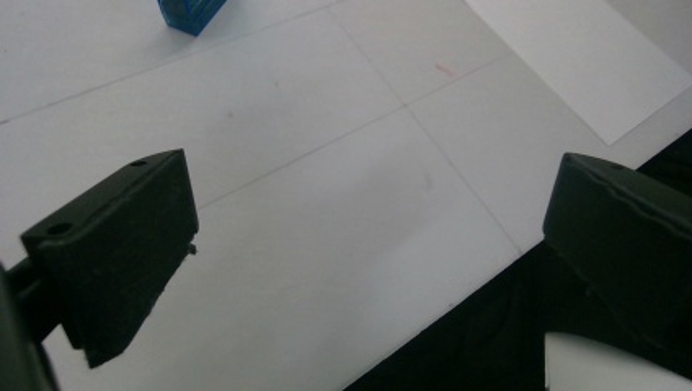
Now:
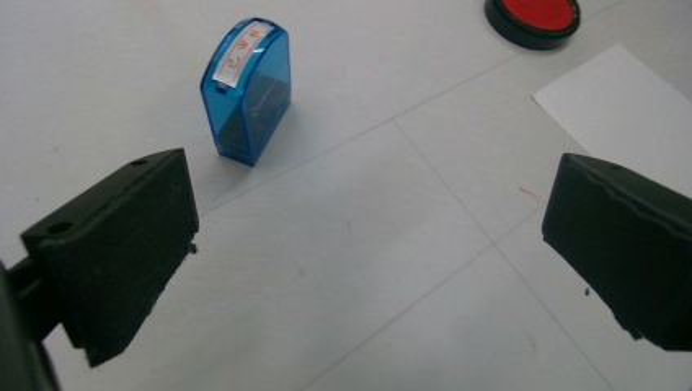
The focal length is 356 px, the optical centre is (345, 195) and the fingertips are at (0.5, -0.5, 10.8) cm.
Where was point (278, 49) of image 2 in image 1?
out of view
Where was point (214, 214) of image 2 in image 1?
[159, 70]
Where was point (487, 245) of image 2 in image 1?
[399, 106]
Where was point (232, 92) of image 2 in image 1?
out of view
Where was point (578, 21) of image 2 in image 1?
out of view
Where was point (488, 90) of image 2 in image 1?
out of view
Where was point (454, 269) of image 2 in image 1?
[366, 122]
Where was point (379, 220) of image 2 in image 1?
[304, 82]
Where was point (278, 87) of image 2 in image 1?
out of view
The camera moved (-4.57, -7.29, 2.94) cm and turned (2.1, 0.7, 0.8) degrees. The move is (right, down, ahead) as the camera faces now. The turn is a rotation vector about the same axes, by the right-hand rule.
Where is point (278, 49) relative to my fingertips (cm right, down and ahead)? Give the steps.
Same point in image 1: out of view, so can't triangulate
Depth by eye: about 16.1 cm
Right of the camera = (x - centre x) * depth / focal length = (278 - 345) * 16.1 / 356 = -3.0 cm
Down from the camera = (y - centre y) * depth / focal length = (49 - 195) * 16.1 / 356 = -6.6 cm
Offset = (right, down, depth) - fingertips = (-3.0, -6.6, 16.1) - (0.5, -0.5, 10.8) = (-3.5, -6.1, 5.3) cm
Would the fingertips close on that exact spot? no
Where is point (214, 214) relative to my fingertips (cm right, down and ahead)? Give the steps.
Same point in image 1: (159, 70)
Lens distortion: small
Corrected for the turn = (159, 70) rotated by (-2.1, -0.7, -0.8) degrees = (154, 86)
Parallax in y = 86 - 214 = -128 px
Pixels from centre = 86 - 195 = -109 px
Depth = (focal length * move down - pixels from centre * move ahead) / parallax = (356 * (-7.29) - (-109) * 2.94) / (-128) = (-2595.24 - (-320.46)) / (-128) = -2274.78 / (-128) = 17.8 cm
Right of the camera = (x - centre x) * depth / focal length = (214 - 345) * 17.8 / 356 = -6.6 cm
Down from the camera = (y - centre y) * depth / focal length = (214 - 195) * 17.8 / 356 = 0.9 cm
Offset = (right, down, depth) - fingertips = (-6.6, 0.9, 17.8) - (0.5, -0.5, 10.8) = (-7.1, 1.4, 7.0) cm
Would the fingertips close on that exact spot? no
